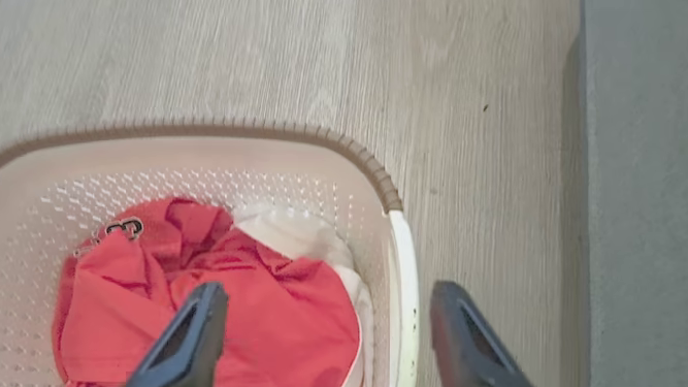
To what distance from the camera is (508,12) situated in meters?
0.54

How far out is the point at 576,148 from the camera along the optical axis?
1.556 feet

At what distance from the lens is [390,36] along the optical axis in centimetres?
53.4

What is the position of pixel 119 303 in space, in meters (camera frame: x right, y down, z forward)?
(-0.165, 0.081, 0.364)

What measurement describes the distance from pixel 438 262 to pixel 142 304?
9.60 inches

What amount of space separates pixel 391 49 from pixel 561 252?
10.12 inches

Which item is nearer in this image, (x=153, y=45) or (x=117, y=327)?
(x=117, y=327)

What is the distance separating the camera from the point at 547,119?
1.603ft

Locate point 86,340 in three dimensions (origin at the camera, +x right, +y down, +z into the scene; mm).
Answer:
(-193, 110, 367)

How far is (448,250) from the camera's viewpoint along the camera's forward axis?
0.45 metres

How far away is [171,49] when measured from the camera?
1.788ft

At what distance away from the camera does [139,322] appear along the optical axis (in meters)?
0.36

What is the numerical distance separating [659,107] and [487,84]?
0.27 meters

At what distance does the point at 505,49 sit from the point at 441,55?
0.06 m

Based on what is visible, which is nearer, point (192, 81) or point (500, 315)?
point (500, 315)

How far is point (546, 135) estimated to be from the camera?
483mm

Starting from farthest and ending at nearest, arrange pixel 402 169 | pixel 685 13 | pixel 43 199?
pixel 402 169 → pixel 43 199 → pixel 685 13

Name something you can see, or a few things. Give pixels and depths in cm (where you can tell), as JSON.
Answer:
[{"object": "basket", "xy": [5, 255], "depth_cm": 35.4}, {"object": "white handle", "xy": [403, 317]}]
